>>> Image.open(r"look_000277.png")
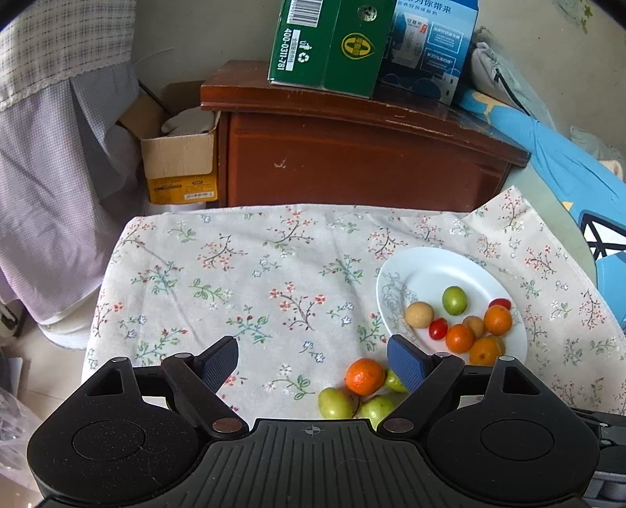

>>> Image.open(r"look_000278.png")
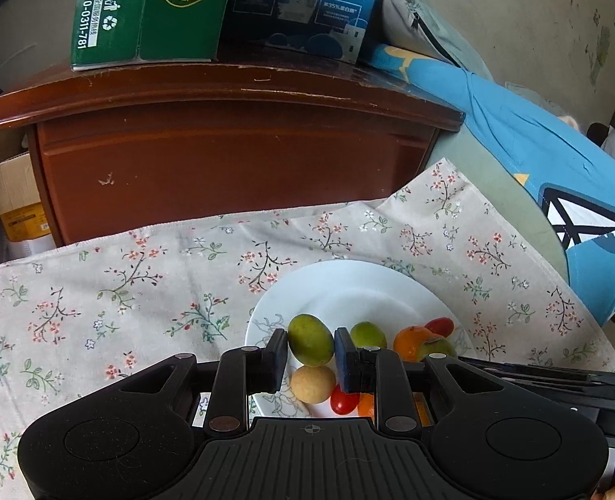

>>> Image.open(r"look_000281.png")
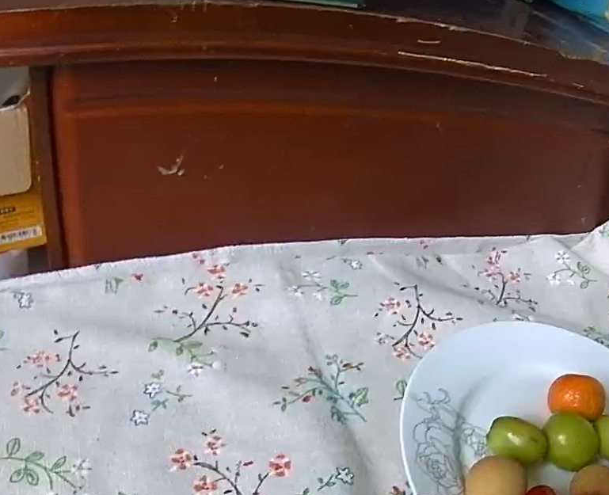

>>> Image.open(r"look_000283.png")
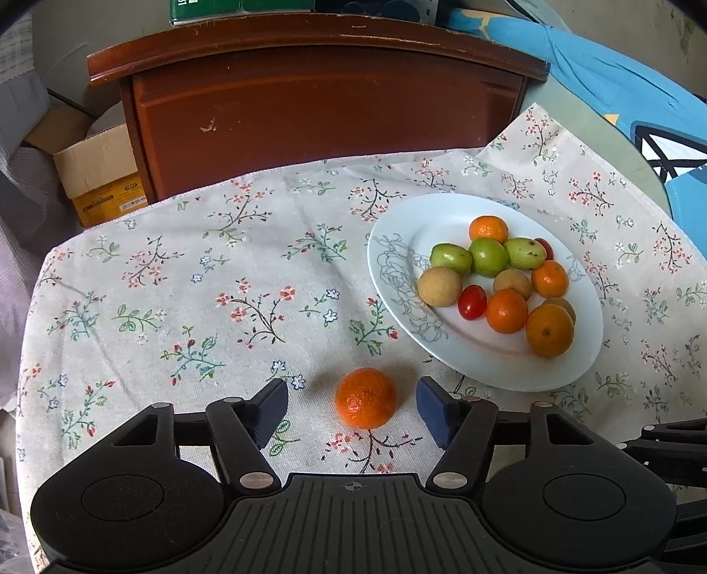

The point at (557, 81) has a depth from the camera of 28.6 cm.
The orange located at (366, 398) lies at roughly 15.0 cm from the camera.
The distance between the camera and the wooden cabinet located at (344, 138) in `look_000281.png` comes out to 34.1 cm.
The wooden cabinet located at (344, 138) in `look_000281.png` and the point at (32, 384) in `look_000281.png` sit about 21.9 cm from each other.
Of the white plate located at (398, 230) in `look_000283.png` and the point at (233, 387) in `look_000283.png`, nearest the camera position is the point at (233, 387) in `look_000283.png`.
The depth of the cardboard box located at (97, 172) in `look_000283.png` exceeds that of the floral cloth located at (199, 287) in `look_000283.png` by 8.1 cm.
